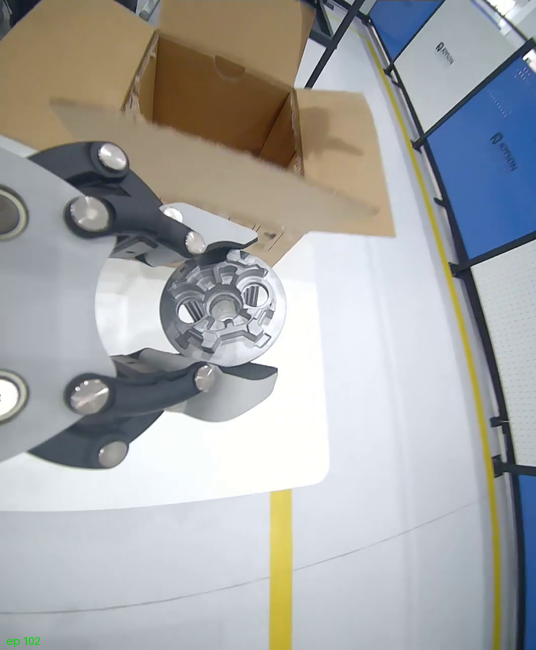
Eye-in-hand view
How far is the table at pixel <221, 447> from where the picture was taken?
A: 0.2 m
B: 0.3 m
B
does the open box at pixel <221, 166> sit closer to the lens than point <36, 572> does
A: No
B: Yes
B
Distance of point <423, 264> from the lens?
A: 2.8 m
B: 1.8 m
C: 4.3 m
B
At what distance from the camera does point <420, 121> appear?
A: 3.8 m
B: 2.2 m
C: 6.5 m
B
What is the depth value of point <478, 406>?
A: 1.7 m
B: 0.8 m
A
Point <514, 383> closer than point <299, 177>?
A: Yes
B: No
B
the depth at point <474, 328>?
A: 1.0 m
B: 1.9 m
B
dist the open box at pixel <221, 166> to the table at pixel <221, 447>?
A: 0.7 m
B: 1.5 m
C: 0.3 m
C
